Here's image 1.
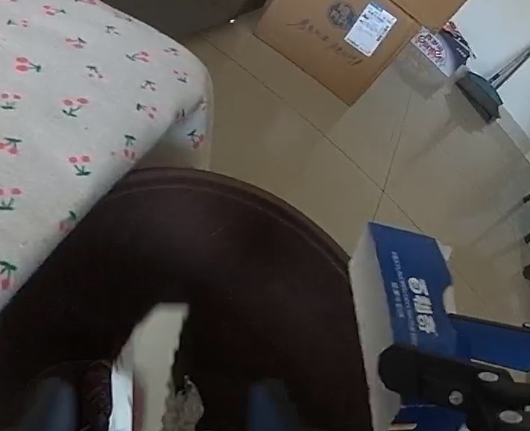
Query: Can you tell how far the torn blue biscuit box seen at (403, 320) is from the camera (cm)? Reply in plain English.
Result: The picture puts the torn blue biscuit box seen at (403, 320) at a depth of 18.3cm.
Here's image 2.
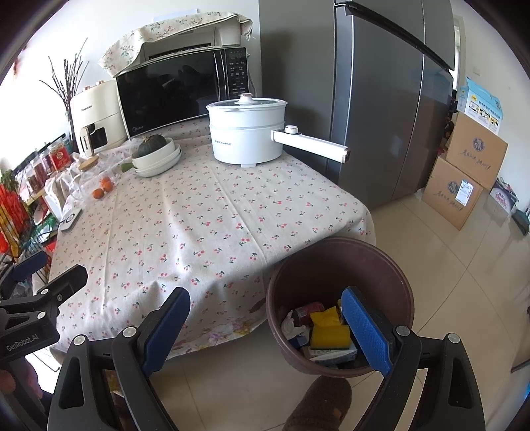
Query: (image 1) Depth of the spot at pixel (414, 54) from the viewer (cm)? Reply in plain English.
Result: Measured from the camera, the spot at pixel (414, 54) is 213.0cm away.
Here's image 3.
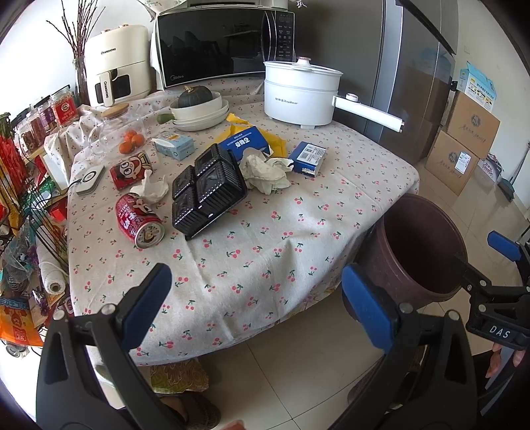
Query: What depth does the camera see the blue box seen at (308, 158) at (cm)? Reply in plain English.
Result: The depth of the blue box seen at (308, 158) is 36.0cm.
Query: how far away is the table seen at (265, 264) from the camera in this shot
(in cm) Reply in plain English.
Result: The camera sees the table seen at (265, 264) at a depth of 23.7cm.
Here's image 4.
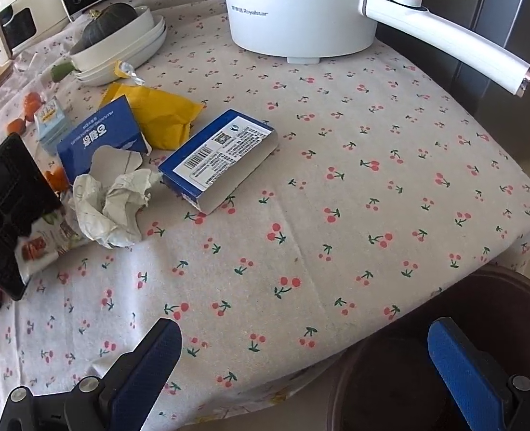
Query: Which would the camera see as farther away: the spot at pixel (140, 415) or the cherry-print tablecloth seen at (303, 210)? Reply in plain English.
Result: Of the spot at pixel (140, 415) and the cherry-print tablecloth seen at (303, 210), the more distant from the viewpoint is the cherry-print tablecloth seen at (303, 210).
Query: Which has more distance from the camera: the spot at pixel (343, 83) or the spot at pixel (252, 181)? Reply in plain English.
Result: Of the spot at pixel (252, 181) and the spot at pixel (343, 83), the one sitting further away is the spot at pixel (343, 83).
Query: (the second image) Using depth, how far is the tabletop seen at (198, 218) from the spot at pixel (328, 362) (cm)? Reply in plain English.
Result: The distance separating the tabletop seen at (198, 218) and the spot at pixel (328, 362) is roughly 41.2cm.
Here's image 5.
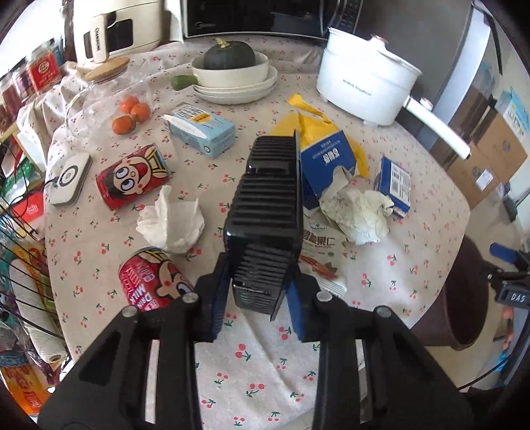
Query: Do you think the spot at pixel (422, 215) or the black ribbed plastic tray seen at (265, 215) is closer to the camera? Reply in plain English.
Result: Comparing the spot at pixel (422, 215) with the black ribbed plastic tray seen at (265, 215), the nearer to the camera is the black ribbed plastic tray seen at (265, 215).
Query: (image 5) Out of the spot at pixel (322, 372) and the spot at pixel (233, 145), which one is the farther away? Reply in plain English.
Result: Between the spot at pixel (322, 372) and the spot at pixel (233, 145), the one lying at greater depth is the spot at pixel (233, 145).
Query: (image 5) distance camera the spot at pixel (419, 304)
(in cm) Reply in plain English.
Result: The spot at pixel (419, 304) has a depth from the camera of 16.6cm.
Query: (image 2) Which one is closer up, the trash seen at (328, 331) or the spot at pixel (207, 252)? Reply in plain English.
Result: Measured from the camera, the closer of the trash seen at (328, 331) and the spot at pixel (207, 252) is the spot at pixel (207, 252).
